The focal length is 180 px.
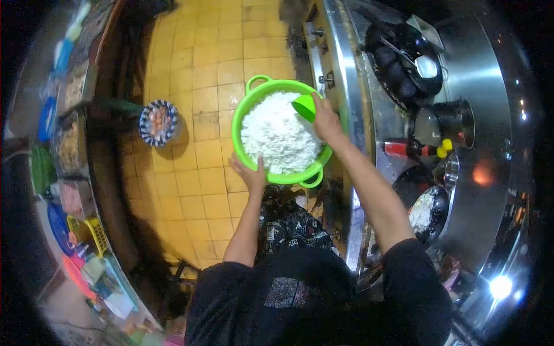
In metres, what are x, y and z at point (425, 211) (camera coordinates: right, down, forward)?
(0.720, 0.194, 0.590)

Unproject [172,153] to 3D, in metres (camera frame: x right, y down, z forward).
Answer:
(-0.750, -0.127, 1.163)

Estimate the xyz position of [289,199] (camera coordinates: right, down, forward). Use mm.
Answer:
(114, 205, 1266)

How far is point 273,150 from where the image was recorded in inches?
23.65

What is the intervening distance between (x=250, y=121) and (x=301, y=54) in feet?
2.92

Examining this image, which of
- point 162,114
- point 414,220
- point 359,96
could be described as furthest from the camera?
point 162,114

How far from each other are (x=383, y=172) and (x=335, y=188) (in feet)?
0.81

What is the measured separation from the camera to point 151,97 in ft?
3.42

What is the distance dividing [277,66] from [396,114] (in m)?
0.92

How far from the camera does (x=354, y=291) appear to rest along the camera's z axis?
0.33 m

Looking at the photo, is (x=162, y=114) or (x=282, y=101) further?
(x=162, y=114)

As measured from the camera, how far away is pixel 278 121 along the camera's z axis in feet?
1.85

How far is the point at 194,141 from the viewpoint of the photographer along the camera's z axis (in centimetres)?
118.0

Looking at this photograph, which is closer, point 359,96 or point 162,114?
point 359,96

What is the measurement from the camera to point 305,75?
1.17m

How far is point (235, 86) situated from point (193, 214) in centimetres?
102.0

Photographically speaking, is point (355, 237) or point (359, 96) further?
point (355, 237)

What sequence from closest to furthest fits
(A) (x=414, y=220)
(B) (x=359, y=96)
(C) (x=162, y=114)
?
(B) (x=359, y=96) → (A) (x=414, y=220) → (C) (x=162, y=114)

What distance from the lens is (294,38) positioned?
107.3cm

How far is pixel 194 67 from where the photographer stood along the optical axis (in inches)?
42.06

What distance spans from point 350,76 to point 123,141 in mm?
1655

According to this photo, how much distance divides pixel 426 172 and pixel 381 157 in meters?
0.31

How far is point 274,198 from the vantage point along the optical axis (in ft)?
3.75
